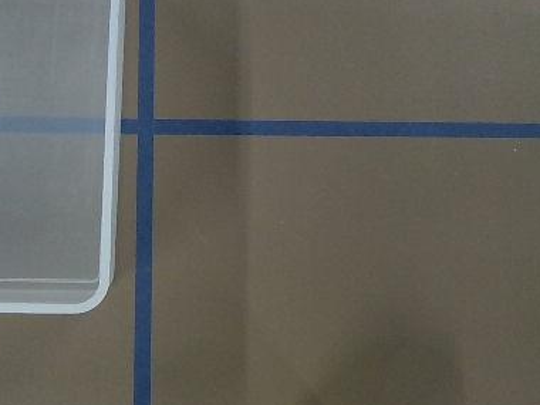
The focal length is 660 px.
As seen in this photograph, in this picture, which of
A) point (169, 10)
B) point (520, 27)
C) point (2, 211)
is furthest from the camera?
point (520, 27)

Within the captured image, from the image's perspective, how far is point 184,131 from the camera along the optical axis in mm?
419

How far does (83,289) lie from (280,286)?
0.120m

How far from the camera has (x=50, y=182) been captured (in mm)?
403

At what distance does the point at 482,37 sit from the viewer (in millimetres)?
454

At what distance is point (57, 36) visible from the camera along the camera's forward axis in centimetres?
41.6

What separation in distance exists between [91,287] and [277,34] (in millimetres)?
201

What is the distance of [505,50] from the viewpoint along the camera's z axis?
1.492 feet

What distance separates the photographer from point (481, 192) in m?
0.439

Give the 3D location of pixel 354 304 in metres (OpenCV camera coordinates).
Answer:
(0.053, 0.064, 0.418)

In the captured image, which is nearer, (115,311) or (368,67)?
(115,311)

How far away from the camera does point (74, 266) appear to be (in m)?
0.398

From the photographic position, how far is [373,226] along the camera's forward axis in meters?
0.426

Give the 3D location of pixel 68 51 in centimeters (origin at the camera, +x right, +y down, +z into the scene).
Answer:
(-12.8, -9.6, 41.6)

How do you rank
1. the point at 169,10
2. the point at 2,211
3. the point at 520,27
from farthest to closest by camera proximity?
1. the point at 520,27
2. the point at 169,10
3. the point at 2,211

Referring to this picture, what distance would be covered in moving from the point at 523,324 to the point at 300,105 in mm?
201

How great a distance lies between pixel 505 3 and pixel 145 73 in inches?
9.86

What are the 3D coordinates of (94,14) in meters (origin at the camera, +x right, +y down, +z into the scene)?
(-0.113, -0.121, 0.421)

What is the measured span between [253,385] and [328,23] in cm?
24.0

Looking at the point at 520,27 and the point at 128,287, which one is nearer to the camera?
the point at 128,287

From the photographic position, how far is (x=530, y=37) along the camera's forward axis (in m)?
0.459

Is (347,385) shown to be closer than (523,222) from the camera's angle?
Yes

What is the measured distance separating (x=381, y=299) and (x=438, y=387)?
0.212 feet
